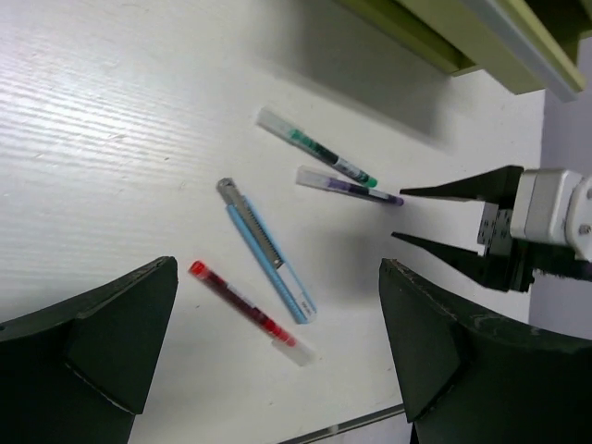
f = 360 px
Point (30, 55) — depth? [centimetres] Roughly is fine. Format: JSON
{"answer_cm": 19}

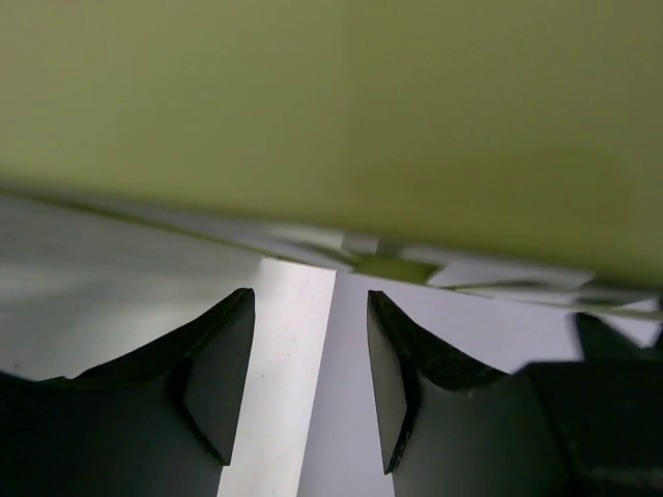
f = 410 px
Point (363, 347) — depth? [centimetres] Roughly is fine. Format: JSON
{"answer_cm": 67}

